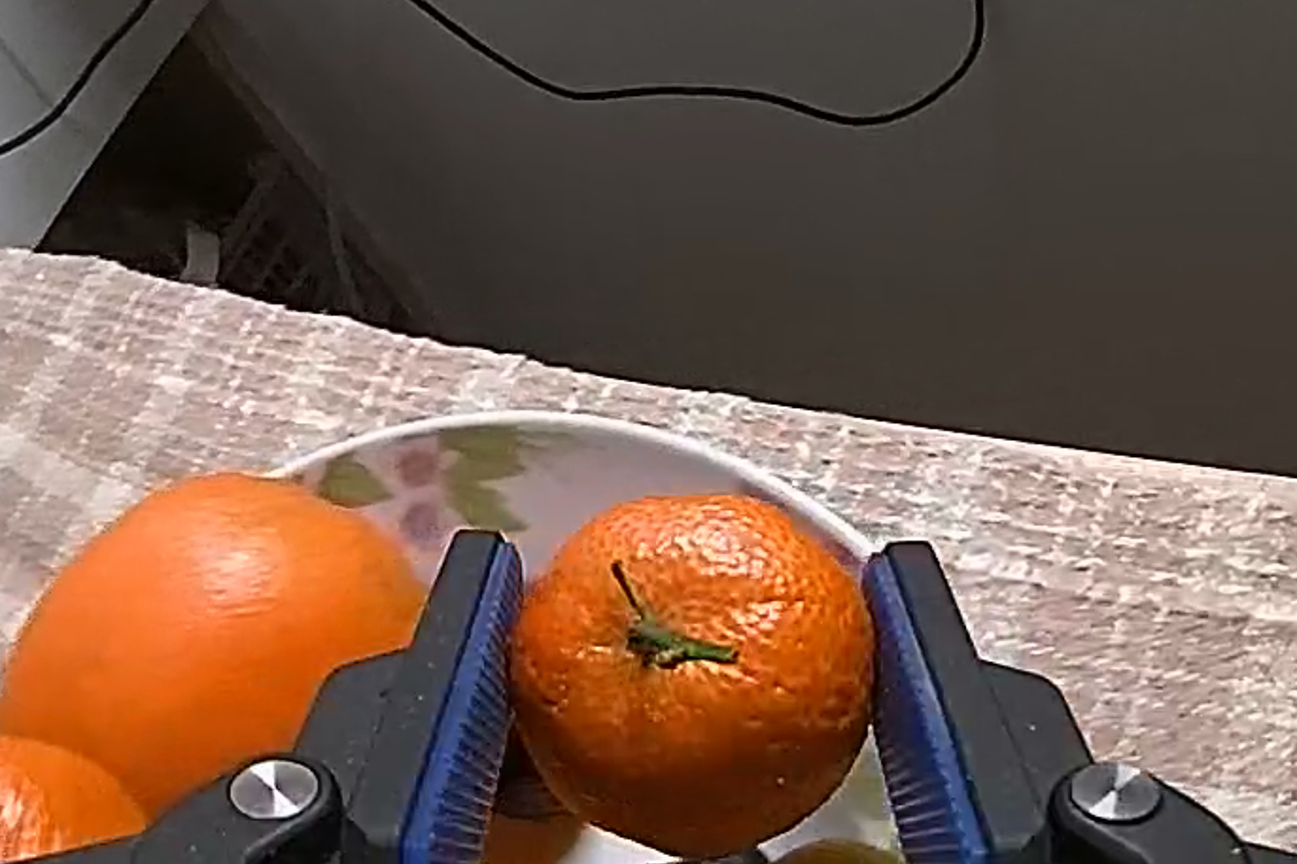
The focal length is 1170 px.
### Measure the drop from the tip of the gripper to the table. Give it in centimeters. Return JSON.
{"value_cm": 6.1}

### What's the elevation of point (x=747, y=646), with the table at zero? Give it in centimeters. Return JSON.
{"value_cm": 8.2}

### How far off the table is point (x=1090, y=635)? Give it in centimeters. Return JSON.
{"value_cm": 0.0}

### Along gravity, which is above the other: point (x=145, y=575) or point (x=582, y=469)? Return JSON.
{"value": "point (x=145, y=575)"}

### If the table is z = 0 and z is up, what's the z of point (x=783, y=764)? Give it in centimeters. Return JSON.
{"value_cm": 7.4}

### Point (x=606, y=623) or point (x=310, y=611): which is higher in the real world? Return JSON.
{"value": "point (x=606, y=623)"}

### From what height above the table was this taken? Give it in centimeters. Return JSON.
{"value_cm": 18.0}

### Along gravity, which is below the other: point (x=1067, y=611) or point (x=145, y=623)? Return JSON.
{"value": "point (x=1067, y=611)"}

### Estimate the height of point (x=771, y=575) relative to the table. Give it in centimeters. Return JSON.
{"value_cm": 8.1}

